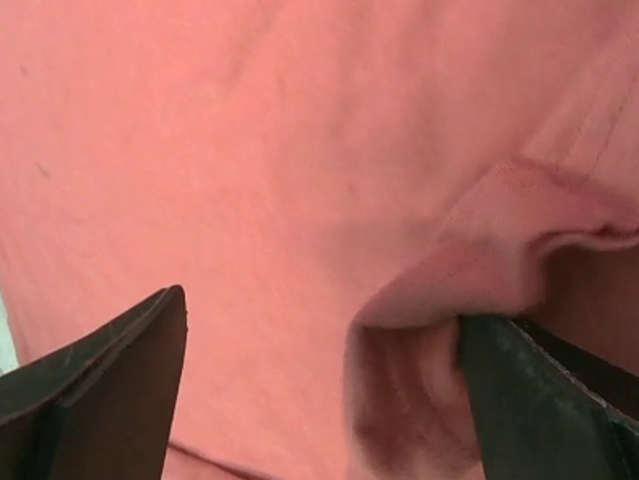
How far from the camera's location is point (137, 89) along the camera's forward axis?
0.245 metres

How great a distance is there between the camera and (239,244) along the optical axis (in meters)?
0.223

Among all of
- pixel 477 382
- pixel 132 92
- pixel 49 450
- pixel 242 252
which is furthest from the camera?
pixel 132 92

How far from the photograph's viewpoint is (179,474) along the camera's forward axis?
31.8cm

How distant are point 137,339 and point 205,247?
0.131 meters

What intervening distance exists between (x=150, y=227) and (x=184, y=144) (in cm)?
5.3

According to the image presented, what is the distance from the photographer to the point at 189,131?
22.7 centimetres

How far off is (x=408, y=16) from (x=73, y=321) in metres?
0.295

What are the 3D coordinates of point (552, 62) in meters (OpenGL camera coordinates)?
(0.047, 0.036, -0.125)

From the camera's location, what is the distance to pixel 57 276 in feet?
1.209

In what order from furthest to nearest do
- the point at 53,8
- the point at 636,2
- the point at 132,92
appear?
the point at 53,8
the point at 132,92
the point at 636,2

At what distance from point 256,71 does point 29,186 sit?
227mm

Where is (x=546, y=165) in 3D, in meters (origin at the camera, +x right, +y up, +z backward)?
(0.046, 0.015, -0.128)

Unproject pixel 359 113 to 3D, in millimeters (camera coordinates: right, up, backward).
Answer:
(11, 33, -166)

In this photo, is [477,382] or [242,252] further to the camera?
[242,252]

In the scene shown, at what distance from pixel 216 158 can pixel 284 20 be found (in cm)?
6.0

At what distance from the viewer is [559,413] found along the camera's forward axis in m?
0.086

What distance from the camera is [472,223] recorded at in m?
0.133

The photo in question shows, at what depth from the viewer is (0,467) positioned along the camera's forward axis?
6.6 cm

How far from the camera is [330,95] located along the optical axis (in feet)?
0.563

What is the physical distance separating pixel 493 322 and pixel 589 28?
0.059m

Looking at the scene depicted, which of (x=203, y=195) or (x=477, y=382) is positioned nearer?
(x=477, y=382)

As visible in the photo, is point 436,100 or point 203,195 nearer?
point 436,100
